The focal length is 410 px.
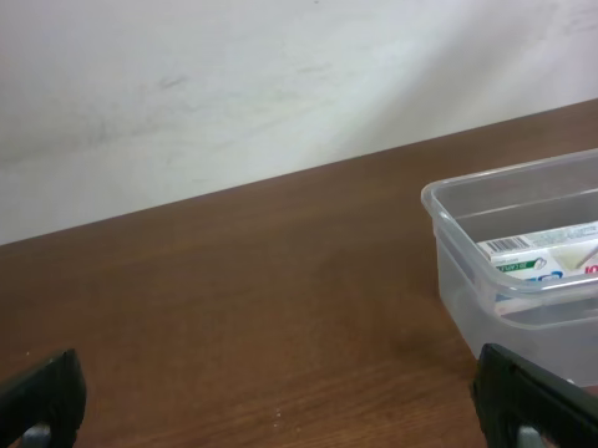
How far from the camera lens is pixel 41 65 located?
498 millimetres

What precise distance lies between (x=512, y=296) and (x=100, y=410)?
0.297 meters

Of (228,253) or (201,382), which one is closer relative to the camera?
(201,382)

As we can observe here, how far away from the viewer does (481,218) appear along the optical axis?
0.310 meters

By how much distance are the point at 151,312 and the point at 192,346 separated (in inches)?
2.92

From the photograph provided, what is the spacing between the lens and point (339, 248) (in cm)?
43.3

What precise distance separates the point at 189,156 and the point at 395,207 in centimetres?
30.2

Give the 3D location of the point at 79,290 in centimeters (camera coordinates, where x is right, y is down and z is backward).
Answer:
(-25.1, 7.6, -45.0)

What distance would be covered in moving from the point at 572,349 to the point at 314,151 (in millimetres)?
447

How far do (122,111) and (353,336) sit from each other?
1.416 feet

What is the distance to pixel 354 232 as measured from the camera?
0.454 metres

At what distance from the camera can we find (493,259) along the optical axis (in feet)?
0.955

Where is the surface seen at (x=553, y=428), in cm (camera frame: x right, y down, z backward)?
(4.4, 3.5, -7.0)

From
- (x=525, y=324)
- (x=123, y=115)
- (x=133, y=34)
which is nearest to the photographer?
(x=525, y=324)

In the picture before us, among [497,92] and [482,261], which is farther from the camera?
[497,92]

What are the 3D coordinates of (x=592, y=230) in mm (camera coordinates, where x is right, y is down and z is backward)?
(212, 5, -298)

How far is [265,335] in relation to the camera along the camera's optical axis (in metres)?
0.342

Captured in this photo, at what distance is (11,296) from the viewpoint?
461 millimetres

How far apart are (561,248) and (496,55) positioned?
1.402ft

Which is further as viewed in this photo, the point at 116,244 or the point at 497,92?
the point at 497,92

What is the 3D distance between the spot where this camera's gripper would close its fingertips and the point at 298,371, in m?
0.222

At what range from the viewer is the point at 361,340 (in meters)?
0.319

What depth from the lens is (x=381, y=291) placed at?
36.4 centimetres

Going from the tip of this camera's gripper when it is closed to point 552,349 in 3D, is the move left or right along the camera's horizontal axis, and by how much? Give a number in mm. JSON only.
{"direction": "right", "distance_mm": 149}

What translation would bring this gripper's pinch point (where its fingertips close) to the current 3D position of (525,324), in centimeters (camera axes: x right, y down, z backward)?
(12.6, 2.0, -12.4)

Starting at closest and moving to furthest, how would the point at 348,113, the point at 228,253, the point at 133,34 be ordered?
the point at 228,253
the point at 133,34
the point at 348,113

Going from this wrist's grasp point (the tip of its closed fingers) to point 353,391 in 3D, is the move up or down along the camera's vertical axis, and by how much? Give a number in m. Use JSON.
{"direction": "down", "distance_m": 0.082}
